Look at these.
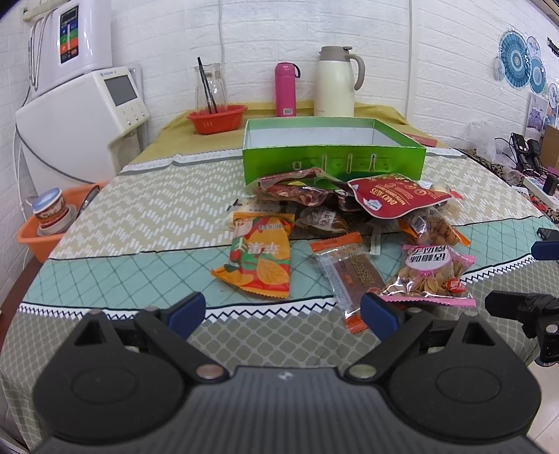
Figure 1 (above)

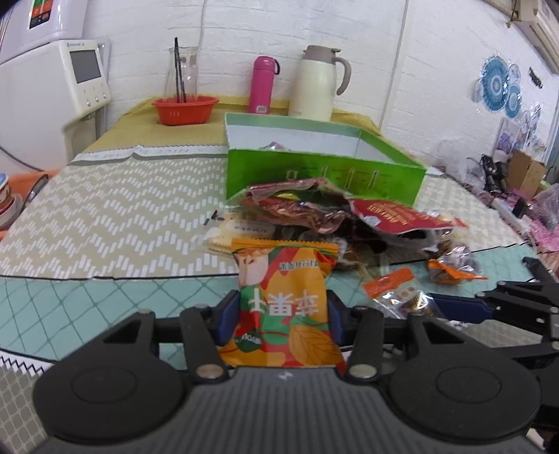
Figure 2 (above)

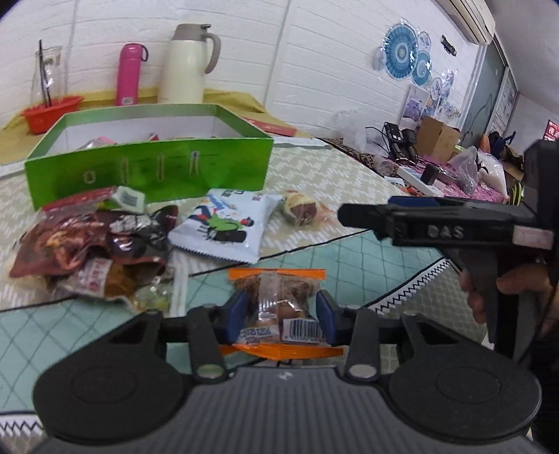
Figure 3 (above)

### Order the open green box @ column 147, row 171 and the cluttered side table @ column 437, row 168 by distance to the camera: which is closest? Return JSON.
{"result": "open green box"}

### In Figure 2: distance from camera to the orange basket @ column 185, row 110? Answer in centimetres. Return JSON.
{"result_cm": 55.3}

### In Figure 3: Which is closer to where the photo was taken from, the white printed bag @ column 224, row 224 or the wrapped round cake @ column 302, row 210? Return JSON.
{"result": "white printed bag"}

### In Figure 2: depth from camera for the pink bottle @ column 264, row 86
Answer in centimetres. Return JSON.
{"result_cm": 66.0}

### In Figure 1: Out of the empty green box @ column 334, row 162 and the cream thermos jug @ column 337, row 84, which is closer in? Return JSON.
{"result": "empty green box"}

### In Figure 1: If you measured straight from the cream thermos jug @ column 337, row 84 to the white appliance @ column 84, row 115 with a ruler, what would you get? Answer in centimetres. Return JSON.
{"result_cm": 76.0}

